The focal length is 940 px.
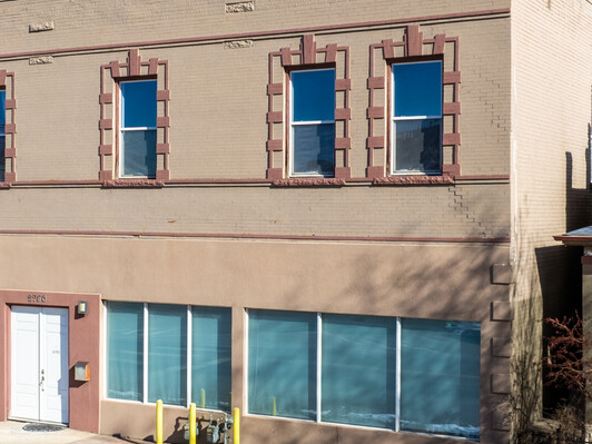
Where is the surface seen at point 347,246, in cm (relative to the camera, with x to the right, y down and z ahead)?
(89, 42, 1635)

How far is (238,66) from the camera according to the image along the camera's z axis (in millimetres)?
17319

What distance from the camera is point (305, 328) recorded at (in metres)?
16.8

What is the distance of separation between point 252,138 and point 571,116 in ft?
21.5

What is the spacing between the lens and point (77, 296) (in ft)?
61.6

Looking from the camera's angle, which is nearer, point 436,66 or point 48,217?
point 436,66

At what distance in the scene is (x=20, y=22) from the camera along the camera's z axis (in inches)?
770

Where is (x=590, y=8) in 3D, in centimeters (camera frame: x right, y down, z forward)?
(632, -459, 2031)

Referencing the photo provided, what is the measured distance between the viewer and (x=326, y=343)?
1666 cm

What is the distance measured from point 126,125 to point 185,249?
115 inches

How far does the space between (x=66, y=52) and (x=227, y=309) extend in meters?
6.29

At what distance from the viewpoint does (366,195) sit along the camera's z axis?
53.4ft

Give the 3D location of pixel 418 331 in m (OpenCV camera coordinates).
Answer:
(2.07, 1.84, 15.98)

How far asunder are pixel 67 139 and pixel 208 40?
3.78m

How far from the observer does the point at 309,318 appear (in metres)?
16.8

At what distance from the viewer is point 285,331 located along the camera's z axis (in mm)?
16993

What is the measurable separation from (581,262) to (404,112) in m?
5.12

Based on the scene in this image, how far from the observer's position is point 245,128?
17266 millimetres

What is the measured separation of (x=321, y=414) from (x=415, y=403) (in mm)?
1734

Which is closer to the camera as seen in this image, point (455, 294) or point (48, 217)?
point (455, 294)

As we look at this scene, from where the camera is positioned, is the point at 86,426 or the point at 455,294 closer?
the point at 455,294
